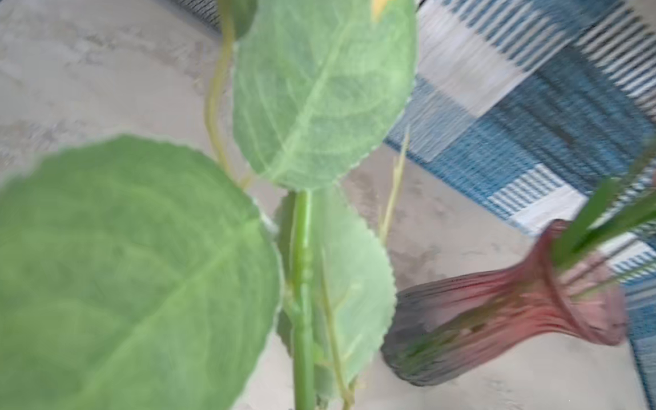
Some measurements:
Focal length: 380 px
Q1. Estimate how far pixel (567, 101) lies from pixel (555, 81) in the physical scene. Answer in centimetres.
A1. 3.9cm

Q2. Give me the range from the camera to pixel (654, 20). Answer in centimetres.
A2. 49.1cm

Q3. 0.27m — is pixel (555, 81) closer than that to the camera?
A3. no

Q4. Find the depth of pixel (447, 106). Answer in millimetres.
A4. 610mm

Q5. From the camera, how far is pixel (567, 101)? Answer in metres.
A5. 0.580m

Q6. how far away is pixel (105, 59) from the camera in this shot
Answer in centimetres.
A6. 42.3cm

